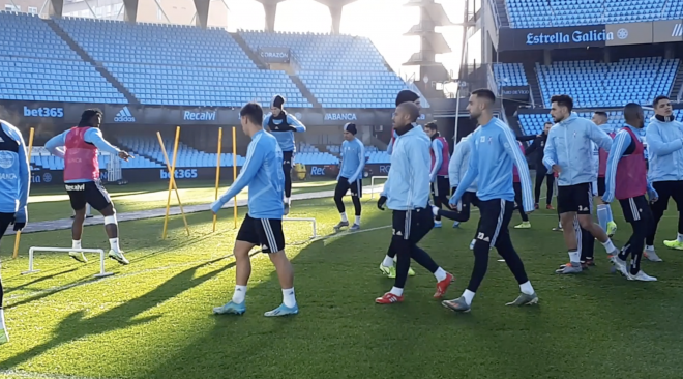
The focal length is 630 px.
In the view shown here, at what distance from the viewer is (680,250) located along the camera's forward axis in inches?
334

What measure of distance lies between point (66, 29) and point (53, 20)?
98 cm

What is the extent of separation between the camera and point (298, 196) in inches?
755

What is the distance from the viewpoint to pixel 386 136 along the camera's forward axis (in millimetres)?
37375

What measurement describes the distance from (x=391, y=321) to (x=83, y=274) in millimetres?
4050

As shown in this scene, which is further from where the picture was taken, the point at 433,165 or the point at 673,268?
the point at 433,165

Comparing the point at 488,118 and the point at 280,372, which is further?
the point at 488,118

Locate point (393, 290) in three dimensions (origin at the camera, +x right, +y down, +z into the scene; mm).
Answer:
(479, 925, 5730)

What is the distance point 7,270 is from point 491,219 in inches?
229

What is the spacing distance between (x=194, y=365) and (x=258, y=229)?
4.72 ft

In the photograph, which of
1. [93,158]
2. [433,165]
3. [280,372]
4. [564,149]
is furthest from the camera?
[433,165]

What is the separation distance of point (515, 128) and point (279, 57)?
1509cm

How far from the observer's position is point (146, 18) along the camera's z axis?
62.2m

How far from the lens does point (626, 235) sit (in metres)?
10.1

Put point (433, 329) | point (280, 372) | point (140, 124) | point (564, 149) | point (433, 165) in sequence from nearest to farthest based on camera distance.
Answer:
1. point (280, 372)
2. point (433, 329)
3. point (564, 149)
4. point (433, 165)
5. point (140, 124)

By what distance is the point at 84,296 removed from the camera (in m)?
6.11

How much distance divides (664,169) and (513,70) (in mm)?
30482

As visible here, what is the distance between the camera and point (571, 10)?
120 ft

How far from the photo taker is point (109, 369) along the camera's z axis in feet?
13.1

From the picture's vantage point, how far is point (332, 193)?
67.3 feet

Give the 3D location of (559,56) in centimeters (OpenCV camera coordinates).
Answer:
(1297, -792, 3722)

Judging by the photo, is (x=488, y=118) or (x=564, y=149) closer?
(x=488, y=118)

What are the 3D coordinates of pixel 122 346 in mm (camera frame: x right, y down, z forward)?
(-1567, 1122, 4477)
